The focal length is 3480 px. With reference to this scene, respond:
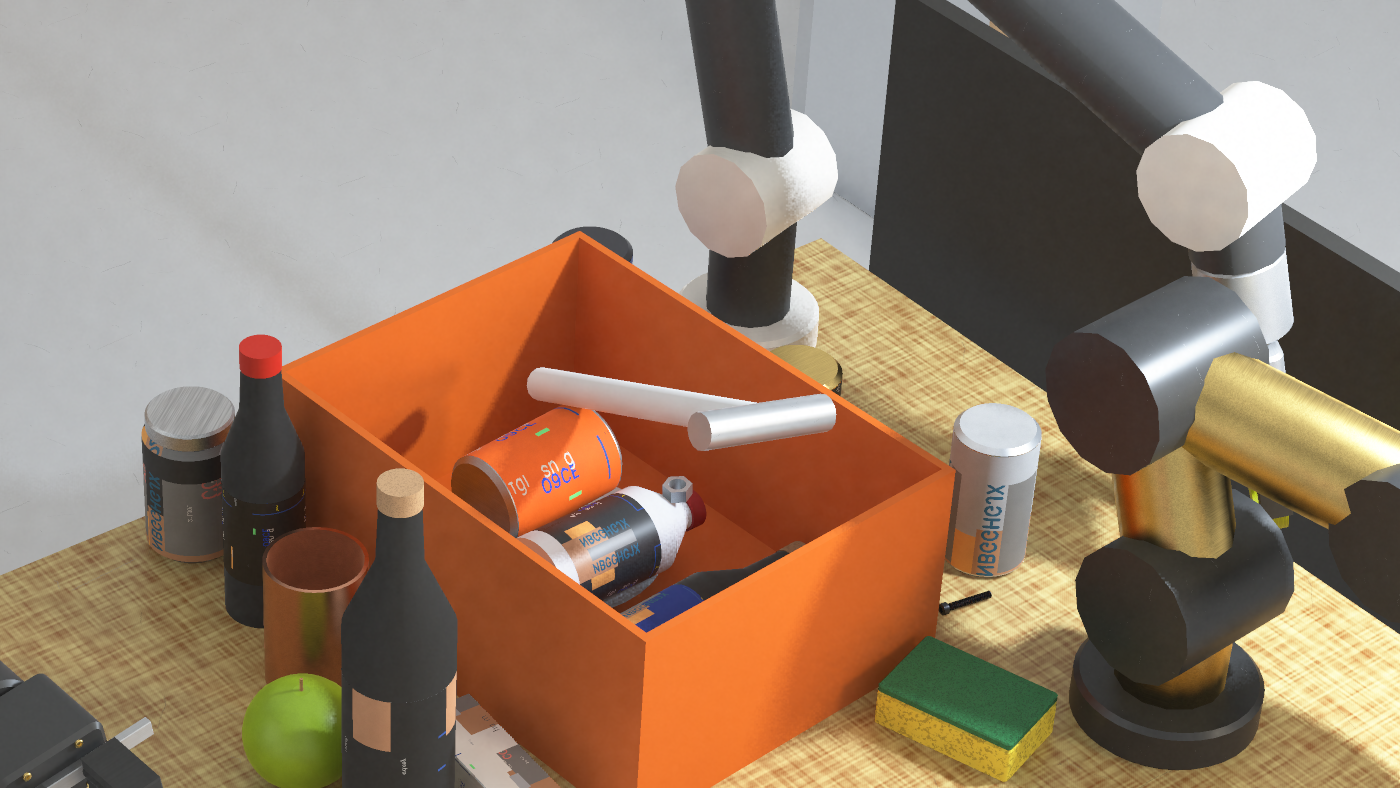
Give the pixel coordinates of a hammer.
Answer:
(688,408)

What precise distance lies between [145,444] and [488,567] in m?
0.315

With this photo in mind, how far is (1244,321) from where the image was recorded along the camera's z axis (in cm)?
239.0

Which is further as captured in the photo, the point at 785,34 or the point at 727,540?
the point at 785,34

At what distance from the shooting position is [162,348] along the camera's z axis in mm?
3942

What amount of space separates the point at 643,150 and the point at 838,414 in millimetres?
1849

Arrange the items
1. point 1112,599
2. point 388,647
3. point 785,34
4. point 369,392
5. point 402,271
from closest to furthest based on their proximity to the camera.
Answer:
1. point 388,647
2. point 1112,599
3. point 369,392
4. point 402,271
5. point 785,34

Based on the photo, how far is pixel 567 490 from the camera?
2538mm

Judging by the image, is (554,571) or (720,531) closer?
(554,571)

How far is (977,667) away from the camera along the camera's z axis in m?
2.503

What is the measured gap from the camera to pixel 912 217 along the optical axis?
3.035 meters

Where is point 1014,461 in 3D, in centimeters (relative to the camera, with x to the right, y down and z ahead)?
(23.3, 5.0, 258.1)

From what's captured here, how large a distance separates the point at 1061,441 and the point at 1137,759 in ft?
1.287

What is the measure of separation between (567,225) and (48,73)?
733 millimetres

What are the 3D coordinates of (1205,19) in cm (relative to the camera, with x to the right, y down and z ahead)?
(68.4, -50.7, 470.5)

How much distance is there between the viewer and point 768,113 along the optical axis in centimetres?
274.4

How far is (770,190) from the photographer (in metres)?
2.747

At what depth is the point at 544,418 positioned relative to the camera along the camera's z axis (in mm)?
2563

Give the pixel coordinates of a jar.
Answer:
[185, 472]
